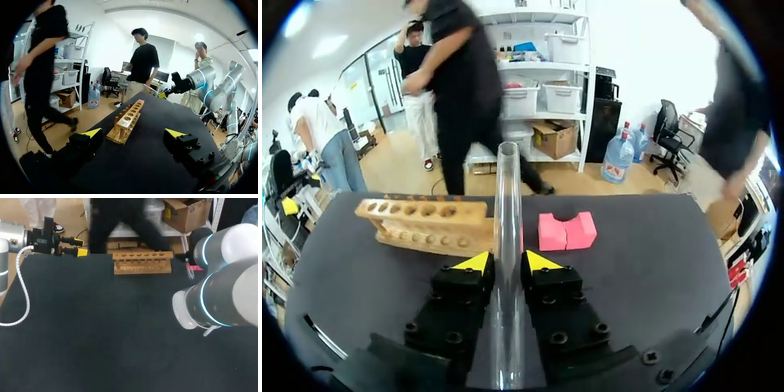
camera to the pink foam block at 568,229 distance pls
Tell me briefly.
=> It's roughly 0.24 m from the lens.
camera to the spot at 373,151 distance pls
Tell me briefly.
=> It's roughly 2.59 m from the lens.
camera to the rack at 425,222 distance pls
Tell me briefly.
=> It's roughly 0.19 m from the lens.
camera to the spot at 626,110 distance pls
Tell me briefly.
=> It's roughly 1.49 m from the lens.
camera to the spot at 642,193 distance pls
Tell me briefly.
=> It's roughly 1.33 m from the lens.
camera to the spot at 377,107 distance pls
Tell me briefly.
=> It's roughly 2.70 m from the lens.
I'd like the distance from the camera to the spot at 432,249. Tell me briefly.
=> Close to 0.24 m.
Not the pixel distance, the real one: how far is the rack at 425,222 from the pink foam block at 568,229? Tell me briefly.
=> Straight line: 0.20 m.
